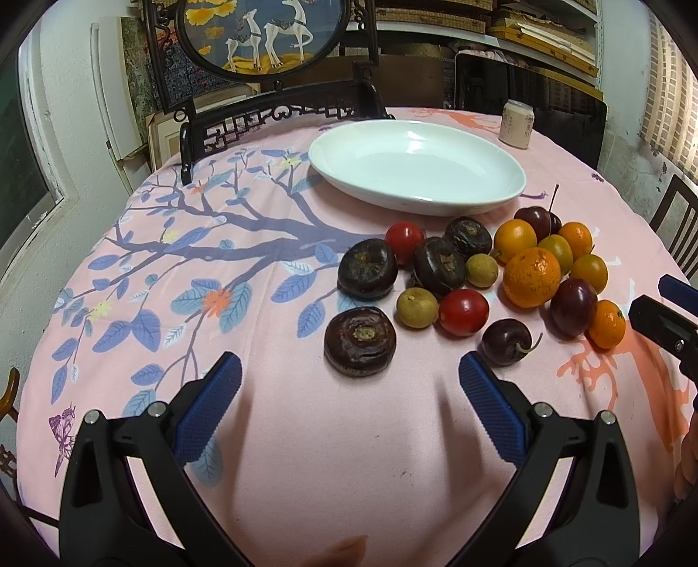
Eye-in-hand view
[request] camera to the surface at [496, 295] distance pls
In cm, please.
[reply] around 17.6 cm
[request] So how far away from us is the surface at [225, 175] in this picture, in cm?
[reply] around 34.0 cm
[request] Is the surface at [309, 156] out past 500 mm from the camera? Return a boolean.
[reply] false
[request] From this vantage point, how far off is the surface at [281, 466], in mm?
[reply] around 108 mm
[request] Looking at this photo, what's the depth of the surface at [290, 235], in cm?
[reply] around 22.9 cm
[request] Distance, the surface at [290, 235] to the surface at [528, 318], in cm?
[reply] around 20.3 cm
